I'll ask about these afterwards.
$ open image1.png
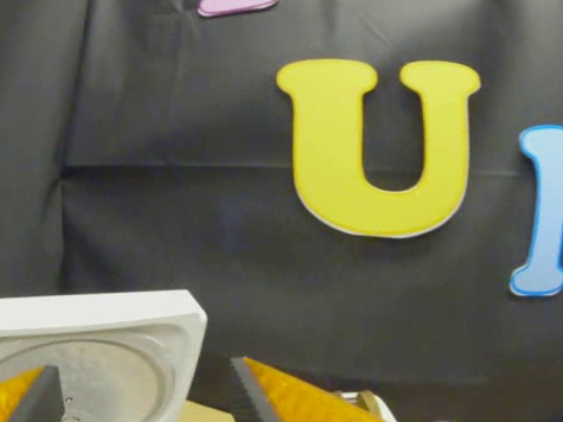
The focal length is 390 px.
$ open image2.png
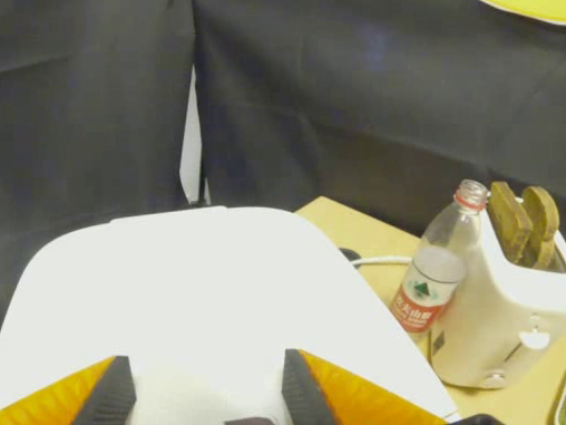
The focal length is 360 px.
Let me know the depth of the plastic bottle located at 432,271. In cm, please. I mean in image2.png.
Its depth is about 36.7 centimetres.
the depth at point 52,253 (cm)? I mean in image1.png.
It's roughly 70.7 centimetres from the lens.
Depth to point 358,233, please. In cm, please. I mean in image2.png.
I'd say 66.6 centimetres.
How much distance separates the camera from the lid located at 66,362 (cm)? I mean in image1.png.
Estimated at 23.9 centimetres.
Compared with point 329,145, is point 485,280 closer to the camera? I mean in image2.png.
Yep
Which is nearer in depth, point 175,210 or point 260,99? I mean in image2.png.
Point 260,99, it seems.
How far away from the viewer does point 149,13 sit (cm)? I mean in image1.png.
The camera is 72.4 centimetres from point 149,13.
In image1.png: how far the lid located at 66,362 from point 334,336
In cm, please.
approx 50.6 centimetres
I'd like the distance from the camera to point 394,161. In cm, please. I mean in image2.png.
Depth: 60.8 centimetres.
